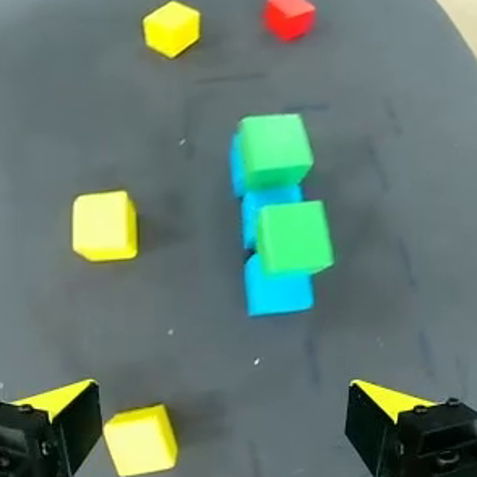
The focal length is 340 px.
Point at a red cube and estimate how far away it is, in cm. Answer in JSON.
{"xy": [287, 10], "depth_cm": 21.8}
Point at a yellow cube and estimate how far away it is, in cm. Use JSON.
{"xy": [172, 25], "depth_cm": 20.4}
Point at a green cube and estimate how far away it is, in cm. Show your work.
Pixel: (296, 245)
Edges: (257, 237), (328, 237)
Size in pixels = 328 - 257 = 71 px
Actual size: about 3.2 cm
Distance = focal length * actual size / size in pixels = 340 * 3.2 / 71 = 15.3 cm
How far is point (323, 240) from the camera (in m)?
0.15
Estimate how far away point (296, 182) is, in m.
0.18
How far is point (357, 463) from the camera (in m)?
0.19
